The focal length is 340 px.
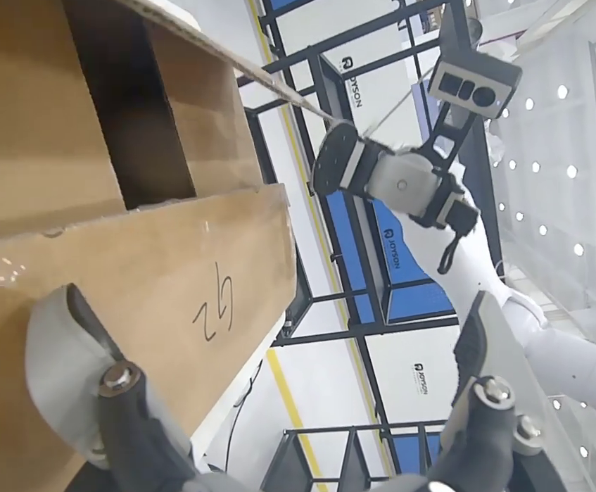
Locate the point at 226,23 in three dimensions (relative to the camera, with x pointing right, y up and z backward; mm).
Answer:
(-457, 1433, -2296)

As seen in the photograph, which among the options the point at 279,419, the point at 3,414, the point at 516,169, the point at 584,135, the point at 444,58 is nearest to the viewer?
the point at 3,414

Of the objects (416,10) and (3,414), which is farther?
(416,10)

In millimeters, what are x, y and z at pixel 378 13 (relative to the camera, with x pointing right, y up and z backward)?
(608, 1742, -2624)

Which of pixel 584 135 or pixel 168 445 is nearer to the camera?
pixel 168 445

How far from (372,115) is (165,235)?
2983 millimetres

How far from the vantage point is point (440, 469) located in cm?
6.2

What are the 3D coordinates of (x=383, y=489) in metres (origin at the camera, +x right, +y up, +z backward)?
(0.015, -0.044, -0.055)

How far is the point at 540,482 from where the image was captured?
2.55 inches

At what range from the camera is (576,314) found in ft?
13.251

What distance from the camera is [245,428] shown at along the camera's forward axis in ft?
4.817

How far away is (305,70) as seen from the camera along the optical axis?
114.04 inches

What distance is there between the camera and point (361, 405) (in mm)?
3036

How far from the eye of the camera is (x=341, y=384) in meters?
2.717

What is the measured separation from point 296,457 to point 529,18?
16.771 feet

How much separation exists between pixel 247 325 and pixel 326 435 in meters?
2.297

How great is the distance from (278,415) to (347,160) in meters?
1.755

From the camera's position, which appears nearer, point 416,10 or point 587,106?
point 416,10

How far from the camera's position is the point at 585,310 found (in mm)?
4009

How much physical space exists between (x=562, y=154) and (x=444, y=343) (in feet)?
10.194

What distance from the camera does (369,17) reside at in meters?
2.646

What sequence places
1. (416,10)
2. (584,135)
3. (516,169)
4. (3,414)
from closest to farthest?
(3,414) < (416,10) < (584,135) < (516,169)

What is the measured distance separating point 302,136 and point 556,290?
13.398ft
